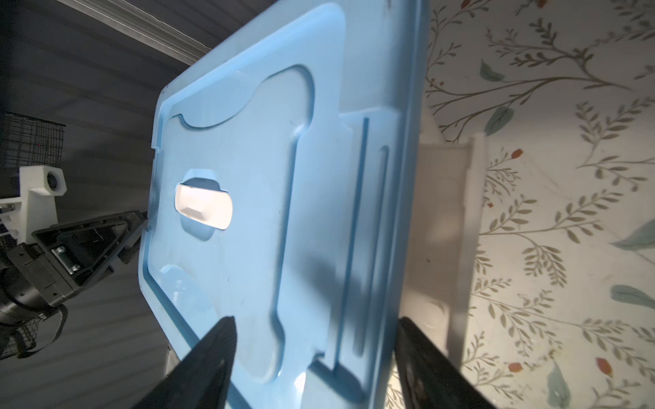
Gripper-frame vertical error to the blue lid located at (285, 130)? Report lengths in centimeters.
Up 6.4 cm
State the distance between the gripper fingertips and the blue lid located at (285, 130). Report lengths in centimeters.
Roughly 8.8 cm
